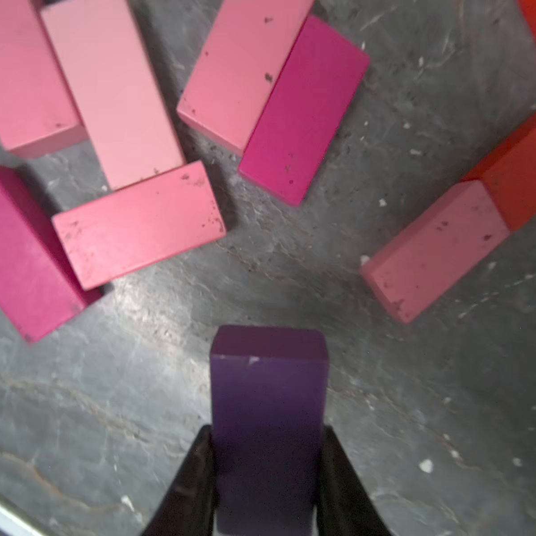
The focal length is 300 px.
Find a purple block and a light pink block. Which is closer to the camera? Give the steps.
Purple block: pixel (267, 363), depth ~ 7.5 cm
Light pink block: pixel (94, 34), depth ~ 10.6 cm
Compare the depths: 7.5 < 10.6
Closer: purple block
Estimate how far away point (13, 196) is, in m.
0.114
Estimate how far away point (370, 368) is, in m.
0.152
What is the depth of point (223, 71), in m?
0.113
